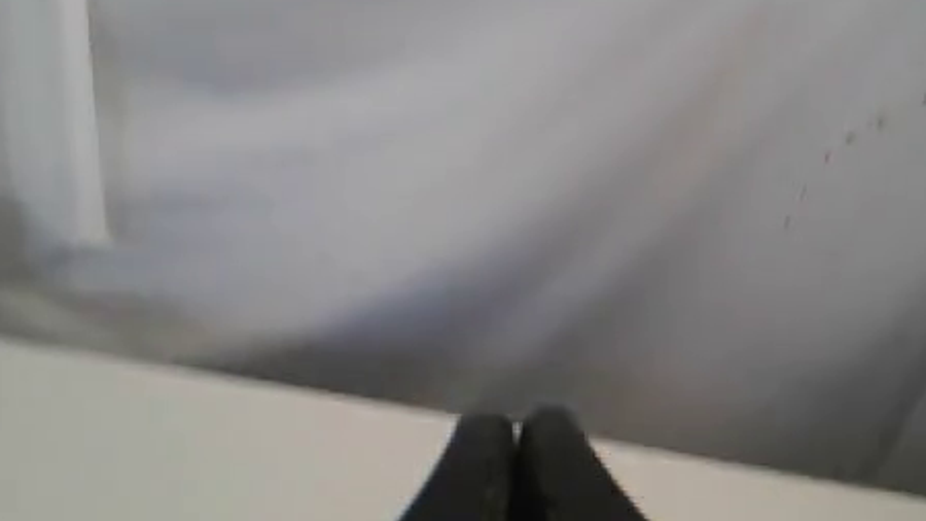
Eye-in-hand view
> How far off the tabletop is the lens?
About 0.404 m
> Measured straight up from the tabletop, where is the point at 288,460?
About 0.000 m
